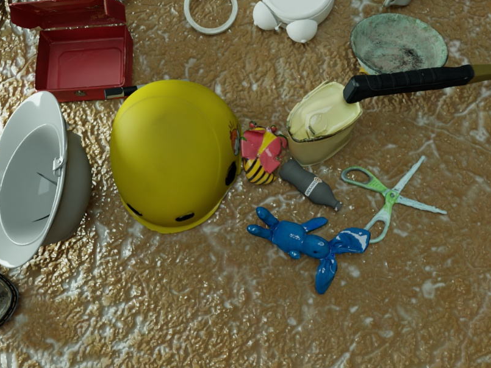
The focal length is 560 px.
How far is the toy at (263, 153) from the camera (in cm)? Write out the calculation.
Edges: (253, 121), (254, 183)
Actual size ≈ 9.8 cm
Apparent size = √((254 − 253)² + (183 − 121)²) = 62 px
Depth = focal length × actual size ÷ apparent size = 560 × 9.8 ÷ 62 = 88.5 cm
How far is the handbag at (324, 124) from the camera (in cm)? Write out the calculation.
Edges: (296, 160), (358, 103)
Actual size ≈ 13.0 cm
Apparent size = √((358 − 296)² + (160 − 103)²) = 84 px
Depth = focal length × actual size ÷ apparent size = 560 × 13.0 ÷ 84 = 86.7 cm
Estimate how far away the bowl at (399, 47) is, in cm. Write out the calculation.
Edges: (351, 47), (442, 36)
Actual size ≈ 14.9 cm
Apparent size = √((442 − 351)² + (47 − 36)²) = 92 px
Depth = focal length × actual size ÷ apparent size = 560 × 14.9 ÷ 92 = 90.7 cm
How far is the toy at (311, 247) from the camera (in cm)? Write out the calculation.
Edges: (256, 207), (334, 276)
Actual size ≈ 15.3 cm
Apparent size = √((334 − 256)² + (276 − 207)²) = 104 px
Depth = focal length × actual size ÷ apparent size = 560 × 15.3 ÷ 104 = 82.4 cm
